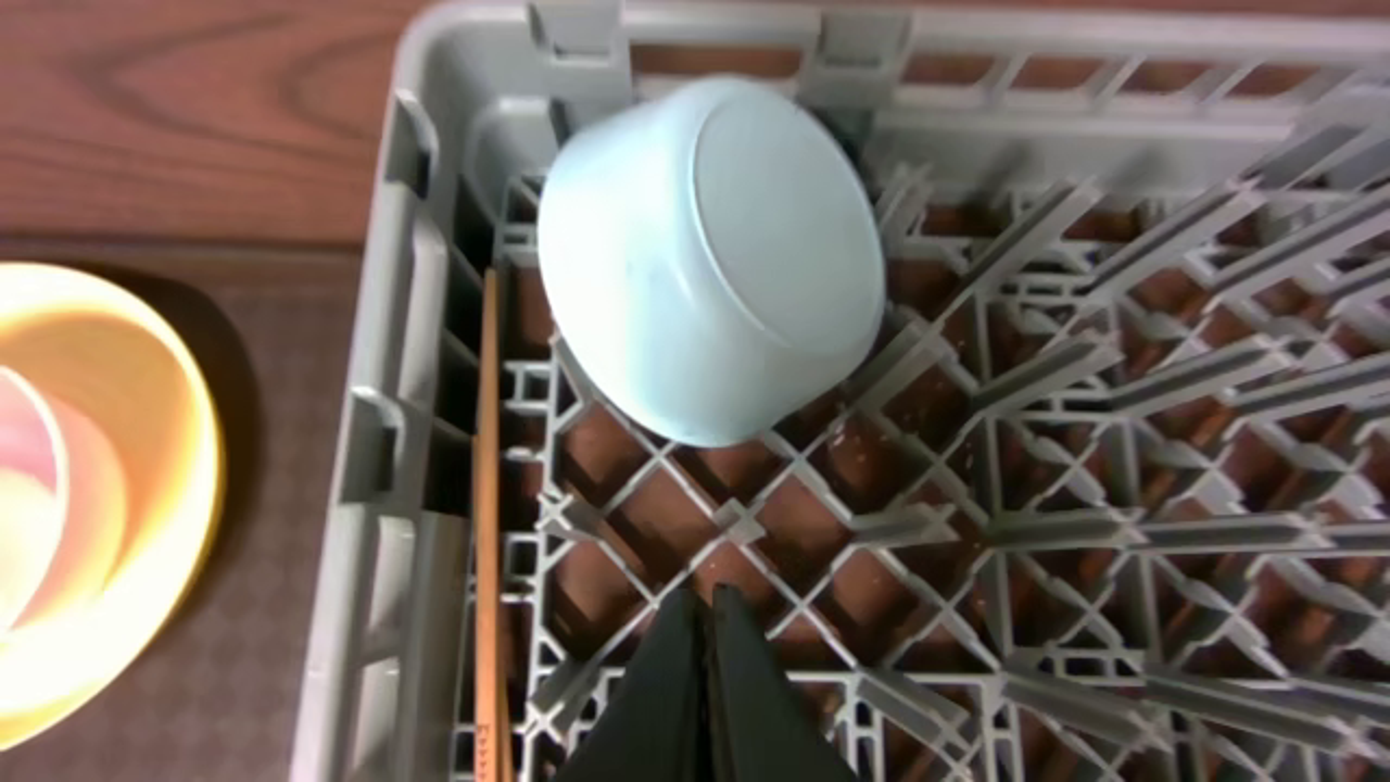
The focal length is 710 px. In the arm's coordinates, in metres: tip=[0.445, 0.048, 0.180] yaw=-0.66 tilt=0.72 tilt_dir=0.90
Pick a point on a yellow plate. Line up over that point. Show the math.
Yellow plate: at (90, 344)
Where the gripper would land: (683, 616)
Gap right in the image ≈ -0.247 m
Gap up in the image ≈ 0.105 m
Image right, in the arm's axes = (cos(yaw), sin(yaw)) = (cos(-0.66), sin(-0.66)) = (0.790, -0.613)
Image up, in the arm's axes = (-sin(yaw), cos(yaw)) = (0.613, 0.790)
Move = gap right × image right + gap up × image up = -0.247 × (0.790, -0.613) + 0.105 × (0.613, 0.790) = (-0.131, 0.234) m
Goal = tip + move = (0.445, 0.048) + (-0.131, 0.234) = (0.314, 0.282) m
Length of the move = √((-0.131)² + 0.234²) = 0.268 m
Lined up before moving (within 0.02 m)? 0.268 ≥ 0.02, so no
